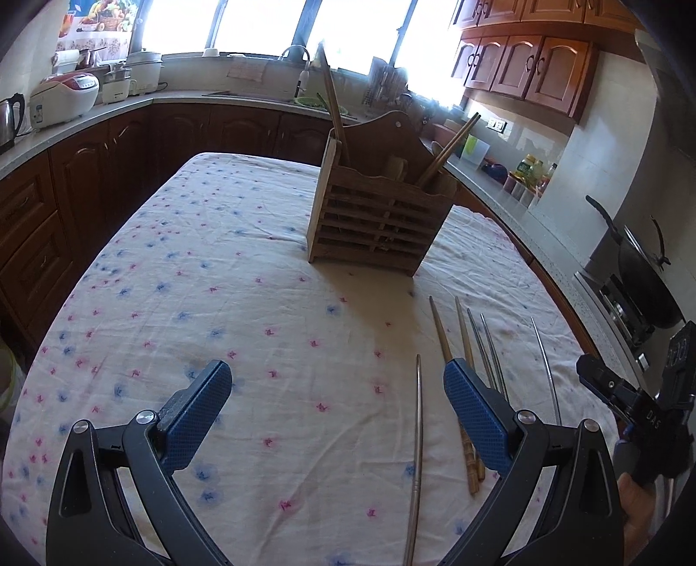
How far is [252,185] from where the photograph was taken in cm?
41.5

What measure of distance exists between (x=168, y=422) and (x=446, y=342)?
26.2 cm

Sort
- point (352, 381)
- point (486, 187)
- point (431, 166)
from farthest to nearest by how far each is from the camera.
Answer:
point (486, 187) → point (431, 166) → point (352, 381)

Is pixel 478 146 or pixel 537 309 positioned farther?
pixel 478 146

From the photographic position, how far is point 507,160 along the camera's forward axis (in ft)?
3.962

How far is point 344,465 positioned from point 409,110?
178.5cm

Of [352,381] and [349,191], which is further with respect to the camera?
[349,191]

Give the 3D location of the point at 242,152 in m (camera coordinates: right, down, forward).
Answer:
(-0.463, -0.666, 1.167)

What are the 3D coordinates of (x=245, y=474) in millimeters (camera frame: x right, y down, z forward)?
(-56, 119, 131)

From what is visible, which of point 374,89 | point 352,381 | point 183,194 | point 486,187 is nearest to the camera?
point 352,381

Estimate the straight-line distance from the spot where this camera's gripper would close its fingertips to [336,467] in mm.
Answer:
90

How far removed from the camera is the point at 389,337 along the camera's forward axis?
9.94 inches

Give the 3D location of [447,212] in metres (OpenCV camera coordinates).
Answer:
(0.129, -0.084, 0.281)

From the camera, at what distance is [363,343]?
0.239 metres

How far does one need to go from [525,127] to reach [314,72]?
1.321 metres

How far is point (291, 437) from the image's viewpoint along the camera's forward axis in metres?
0.160

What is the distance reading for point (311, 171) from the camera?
0.510 m

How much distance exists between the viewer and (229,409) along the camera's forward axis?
6.34 inches

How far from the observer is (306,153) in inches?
47.71

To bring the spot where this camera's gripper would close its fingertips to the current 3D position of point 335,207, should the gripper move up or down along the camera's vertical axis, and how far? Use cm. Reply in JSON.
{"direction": "up", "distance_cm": 11.4}

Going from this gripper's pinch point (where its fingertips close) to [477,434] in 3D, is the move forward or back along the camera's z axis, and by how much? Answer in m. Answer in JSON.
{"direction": "back", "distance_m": 0.057}

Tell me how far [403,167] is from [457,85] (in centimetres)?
174.2

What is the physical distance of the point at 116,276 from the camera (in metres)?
0.204

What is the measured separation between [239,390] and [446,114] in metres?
2.029

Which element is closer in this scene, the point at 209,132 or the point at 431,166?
the point at 431,166

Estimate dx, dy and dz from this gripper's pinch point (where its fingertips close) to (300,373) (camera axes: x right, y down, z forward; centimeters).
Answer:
(-2.6, 3.3, 6.8)

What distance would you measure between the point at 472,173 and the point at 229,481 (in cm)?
122.4
